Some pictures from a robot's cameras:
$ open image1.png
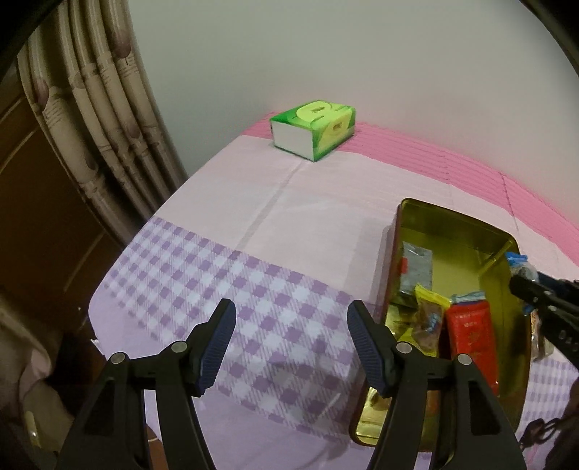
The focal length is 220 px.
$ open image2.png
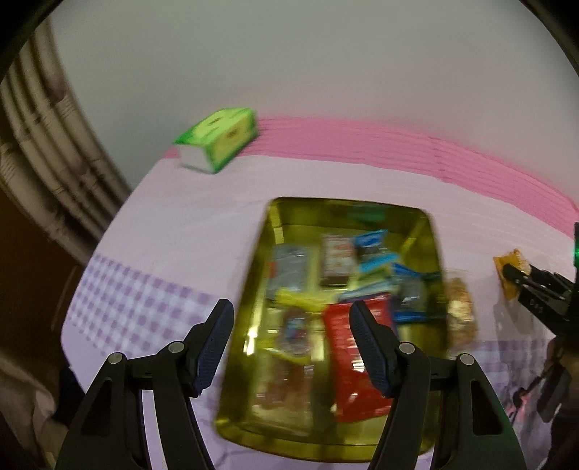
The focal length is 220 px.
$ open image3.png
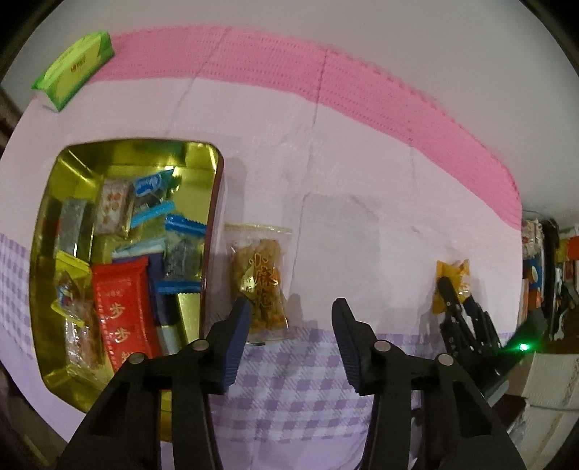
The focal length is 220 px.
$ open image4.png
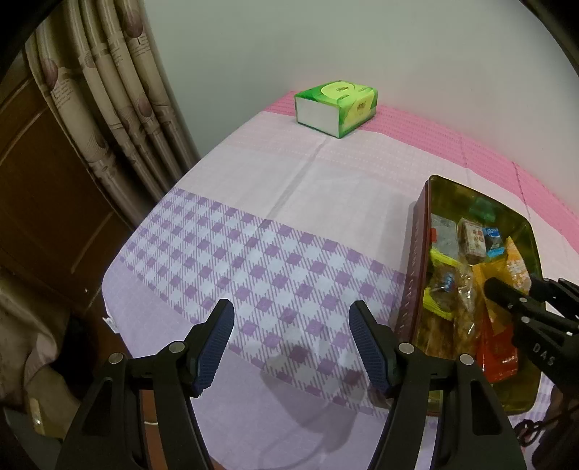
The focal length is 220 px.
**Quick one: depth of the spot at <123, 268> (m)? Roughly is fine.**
roughly 0.23 m

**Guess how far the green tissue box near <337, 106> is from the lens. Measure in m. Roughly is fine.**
roughly 0.28 m

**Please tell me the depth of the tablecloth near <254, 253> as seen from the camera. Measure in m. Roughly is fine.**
roughly 0.22 m

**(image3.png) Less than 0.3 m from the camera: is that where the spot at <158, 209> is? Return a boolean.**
true

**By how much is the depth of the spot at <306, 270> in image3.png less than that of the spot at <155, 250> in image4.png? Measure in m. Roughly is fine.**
0.05 m

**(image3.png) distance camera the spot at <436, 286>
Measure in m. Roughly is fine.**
roughly 0.22 m

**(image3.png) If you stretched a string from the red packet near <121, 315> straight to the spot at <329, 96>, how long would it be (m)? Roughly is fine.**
roughly 0.31 m

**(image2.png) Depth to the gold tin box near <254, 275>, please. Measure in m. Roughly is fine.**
roughly 0.19 m

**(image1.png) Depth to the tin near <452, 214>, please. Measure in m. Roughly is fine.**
roughly 0.19 m

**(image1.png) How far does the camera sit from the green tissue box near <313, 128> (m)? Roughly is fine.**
roughly 0.29 m

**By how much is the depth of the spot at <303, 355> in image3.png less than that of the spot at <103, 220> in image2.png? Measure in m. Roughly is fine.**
0.52 m

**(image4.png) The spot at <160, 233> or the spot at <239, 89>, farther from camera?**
the spot at <239, 89>

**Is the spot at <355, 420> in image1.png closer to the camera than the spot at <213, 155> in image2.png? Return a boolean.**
true

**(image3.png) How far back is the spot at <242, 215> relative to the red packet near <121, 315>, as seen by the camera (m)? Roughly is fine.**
roughly 0.06 m

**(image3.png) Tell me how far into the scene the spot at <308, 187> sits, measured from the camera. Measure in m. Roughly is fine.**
roughly 0.20 m

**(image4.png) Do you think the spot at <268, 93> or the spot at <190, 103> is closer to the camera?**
the spot at <268, 93>

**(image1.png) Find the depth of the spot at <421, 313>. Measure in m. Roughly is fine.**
roughly 0.15 m

